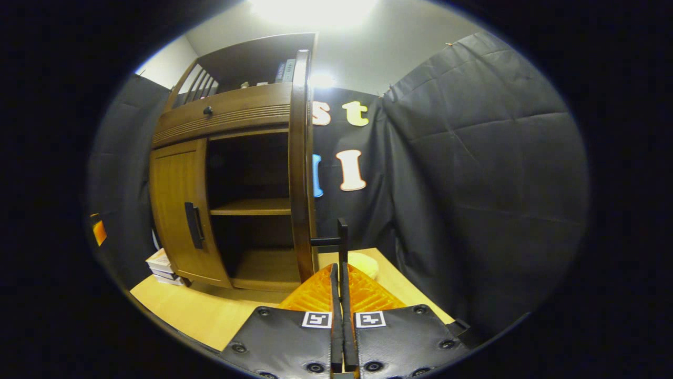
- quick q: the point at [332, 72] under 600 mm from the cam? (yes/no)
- no
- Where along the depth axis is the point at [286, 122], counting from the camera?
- 346 mm
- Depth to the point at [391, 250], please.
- 1056 mm
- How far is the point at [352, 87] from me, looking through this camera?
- 1214 mm
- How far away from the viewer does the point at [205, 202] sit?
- 324 mm
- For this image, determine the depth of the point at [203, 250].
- 328 mm
